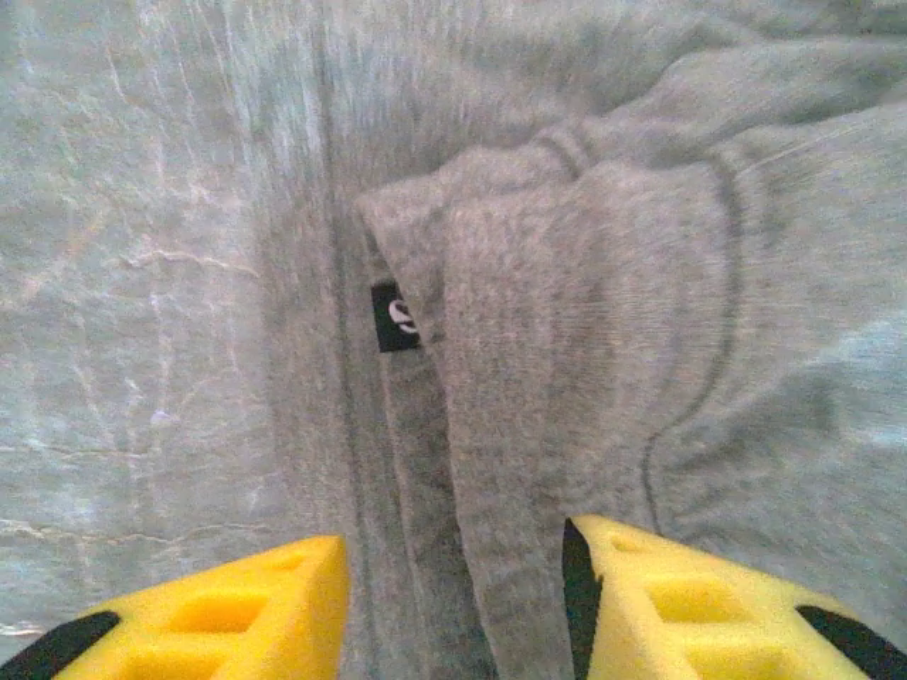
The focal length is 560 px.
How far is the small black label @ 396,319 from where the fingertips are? around 7.2 centimetres
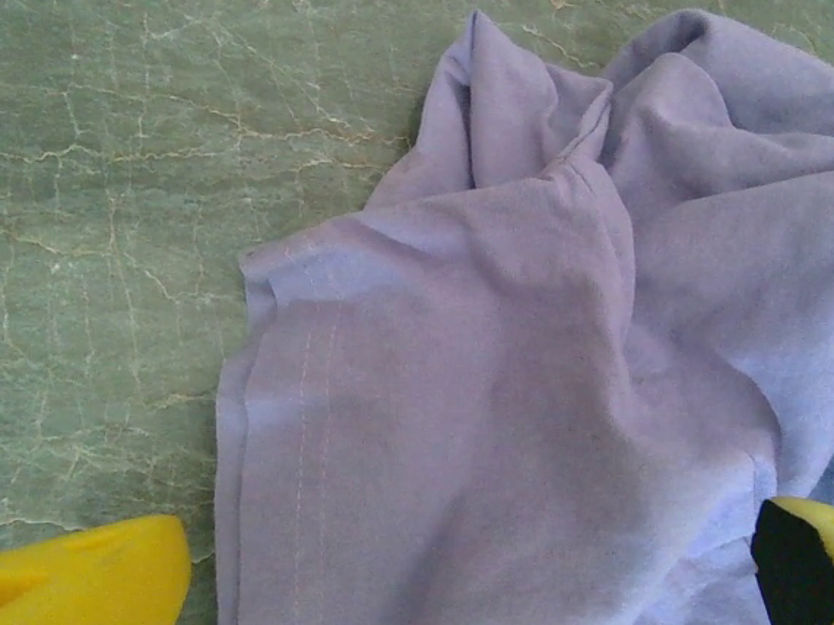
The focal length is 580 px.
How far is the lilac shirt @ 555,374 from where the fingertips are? around 7.4 centimetres
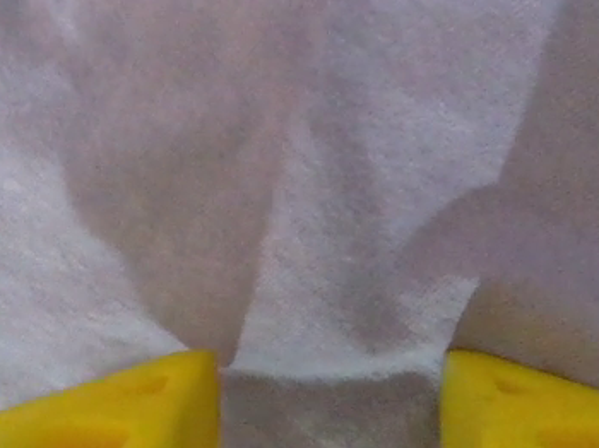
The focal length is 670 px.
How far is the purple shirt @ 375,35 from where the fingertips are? around 4.9 centimetres
